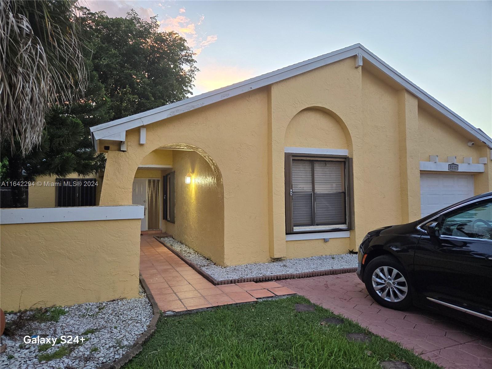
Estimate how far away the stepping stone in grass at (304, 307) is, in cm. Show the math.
Opposite edges: (294, 307), (315, 307)
Real size ≈ 28.8 cm
Apparent size = 315 - 294 = 21 px
Focal length ≈ 300 px
Depth = focal length * real size / apparent size = 300 * 28.8 / 21 = 411.4 cm
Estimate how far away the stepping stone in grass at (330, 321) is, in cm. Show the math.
Opposite edges: (321, 320), (344, 322)
Real size ≈ 28.8 cm
Apparent size = sqrt((344 - 321)^2 + (322 - 320)^2) = 23 px
Depth = focal length * real size / apparent size = 300 * 28.8 / 23 = 375.7 cm
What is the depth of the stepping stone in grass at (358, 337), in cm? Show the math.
Opposite edges: (346, 337), (370, 338)
Real size ≈ 27.1 cm
Apparent size = sqrt((370 - 346)^2 + (338 - 337)^2) = 24 px
Depth = focal length * real size / apparent size = 300 * 27.1 / 24 = 338.8 cm
